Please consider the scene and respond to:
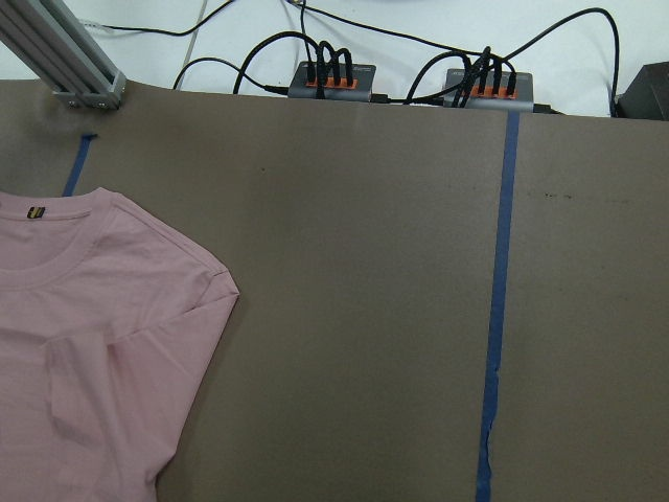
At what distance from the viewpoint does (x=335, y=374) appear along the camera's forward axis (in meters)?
0.375

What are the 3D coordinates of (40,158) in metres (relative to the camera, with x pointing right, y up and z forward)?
(-0.292, 0.090, 0.477)

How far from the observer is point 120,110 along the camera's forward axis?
480 mm

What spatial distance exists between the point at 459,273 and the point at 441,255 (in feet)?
0.066

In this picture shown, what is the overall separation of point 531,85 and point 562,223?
20.2cm

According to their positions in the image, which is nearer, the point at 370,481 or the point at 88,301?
the point at 370,481

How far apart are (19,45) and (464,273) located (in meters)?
0.416

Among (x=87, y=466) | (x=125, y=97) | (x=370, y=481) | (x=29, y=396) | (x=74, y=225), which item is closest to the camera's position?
(x=370, y=481)

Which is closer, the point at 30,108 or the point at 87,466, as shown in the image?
the point at 87,466

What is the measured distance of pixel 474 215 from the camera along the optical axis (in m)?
0.402

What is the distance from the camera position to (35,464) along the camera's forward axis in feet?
1.254

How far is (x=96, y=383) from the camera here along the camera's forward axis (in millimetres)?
390

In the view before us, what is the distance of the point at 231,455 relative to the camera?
36.6 cm

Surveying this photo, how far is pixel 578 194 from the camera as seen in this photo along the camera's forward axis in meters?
0.396

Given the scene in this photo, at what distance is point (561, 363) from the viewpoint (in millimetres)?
356

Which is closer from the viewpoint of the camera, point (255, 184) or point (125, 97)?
point (255, 184)

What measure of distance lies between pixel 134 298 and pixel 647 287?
0.414 metres

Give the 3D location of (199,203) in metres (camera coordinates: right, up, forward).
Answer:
(-0.124, 0.042, 0.439)

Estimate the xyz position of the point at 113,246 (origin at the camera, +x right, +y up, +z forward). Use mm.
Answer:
(-200, 3, 435)

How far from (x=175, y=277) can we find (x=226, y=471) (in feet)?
0.532

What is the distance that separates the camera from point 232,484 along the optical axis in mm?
359

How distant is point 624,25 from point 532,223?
33.8 cm

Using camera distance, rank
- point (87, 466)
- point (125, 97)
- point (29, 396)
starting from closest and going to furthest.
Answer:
point (87, 466) < point (29, 396) < point (125, 97)
